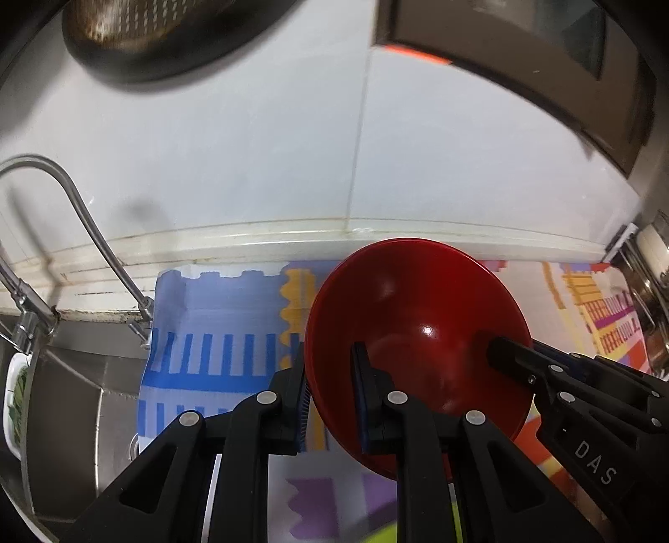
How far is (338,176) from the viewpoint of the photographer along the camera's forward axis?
0.235 m

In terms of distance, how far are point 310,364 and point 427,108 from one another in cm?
22.8

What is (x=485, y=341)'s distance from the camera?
0.435 ft

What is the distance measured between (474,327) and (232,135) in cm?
23.8

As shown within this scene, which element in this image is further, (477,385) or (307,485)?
(307,485)

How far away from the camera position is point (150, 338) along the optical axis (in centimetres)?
20.5

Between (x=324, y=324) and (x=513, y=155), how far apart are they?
29.1 centimetres

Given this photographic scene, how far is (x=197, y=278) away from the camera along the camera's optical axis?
271 millimetres

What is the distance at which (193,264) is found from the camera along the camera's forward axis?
10.83 inches

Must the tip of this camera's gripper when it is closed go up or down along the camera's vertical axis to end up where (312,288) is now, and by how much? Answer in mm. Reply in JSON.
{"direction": "up", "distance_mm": 29}

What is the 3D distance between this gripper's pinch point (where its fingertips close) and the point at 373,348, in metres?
0.031

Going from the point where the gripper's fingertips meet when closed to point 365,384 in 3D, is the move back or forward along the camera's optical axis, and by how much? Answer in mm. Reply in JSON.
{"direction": "back", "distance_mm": 43}

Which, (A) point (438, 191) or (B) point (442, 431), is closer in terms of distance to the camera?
(B) point (442, 431)

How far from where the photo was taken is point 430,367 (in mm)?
147

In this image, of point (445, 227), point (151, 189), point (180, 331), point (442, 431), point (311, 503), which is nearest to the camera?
point (442, 431)

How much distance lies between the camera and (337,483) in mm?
169

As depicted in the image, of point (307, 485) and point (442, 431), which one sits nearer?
point (442, 431)

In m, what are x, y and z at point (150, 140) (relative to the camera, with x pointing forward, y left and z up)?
(0.165, 0.167, 0.132)

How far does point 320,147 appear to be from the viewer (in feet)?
0.684

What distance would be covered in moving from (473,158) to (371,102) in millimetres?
129

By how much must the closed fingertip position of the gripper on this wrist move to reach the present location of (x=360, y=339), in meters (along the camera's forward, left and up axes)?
(0.014, -0.016, 0.003)

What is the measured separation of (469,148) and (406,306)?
0.634ft

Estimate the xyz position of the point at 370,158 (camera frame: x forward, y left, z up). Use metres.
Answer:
(0.223, -0.037, 0.119)

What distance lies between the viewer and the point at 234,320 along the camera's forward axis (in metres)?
0.255

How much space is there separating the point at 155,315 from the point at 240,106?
21.1 centimetres

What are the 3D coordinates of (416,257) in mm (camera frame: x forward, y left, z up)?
(137, -47, 15)

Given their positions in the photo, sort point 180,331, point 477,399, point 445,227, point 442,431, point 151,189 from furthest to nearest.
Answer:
point 445,227 → point 180,331 → point 151,189 → point 477,399 → point 442,431
